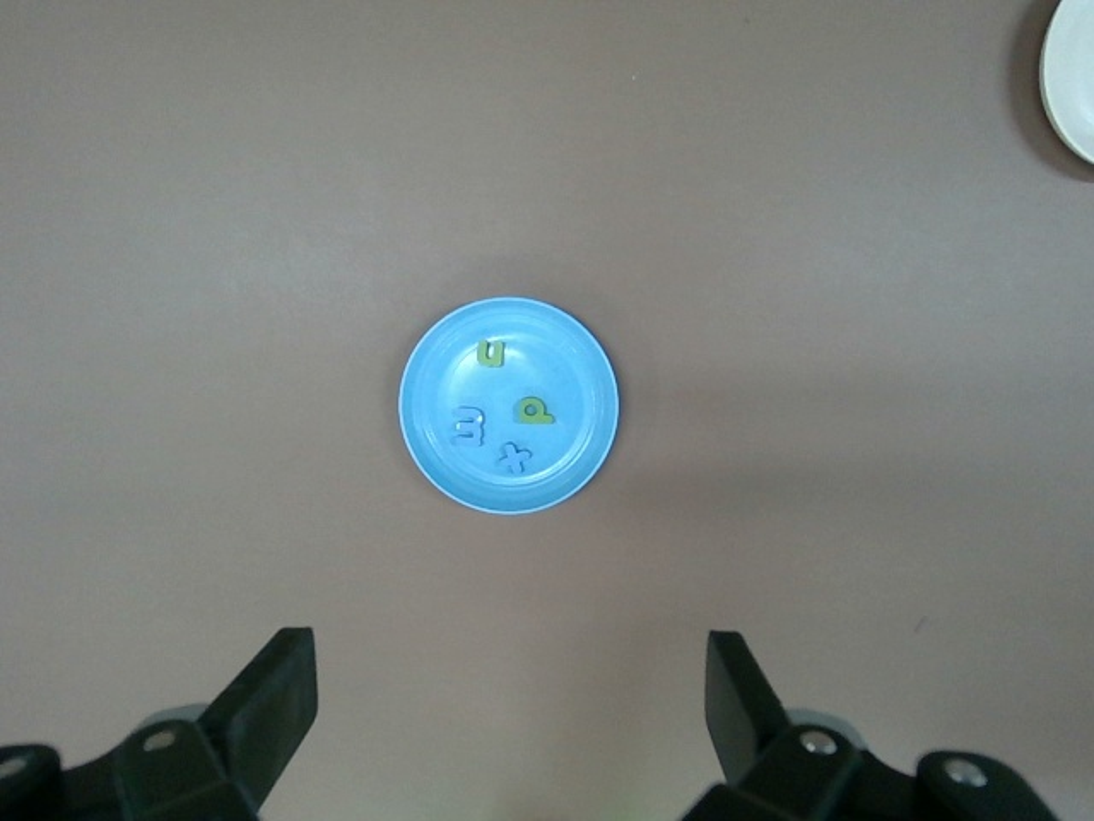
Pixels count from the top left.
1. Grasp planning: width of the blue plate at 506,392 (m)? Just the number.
0.199
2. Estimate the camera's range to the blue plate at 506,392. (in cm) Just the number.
62.3
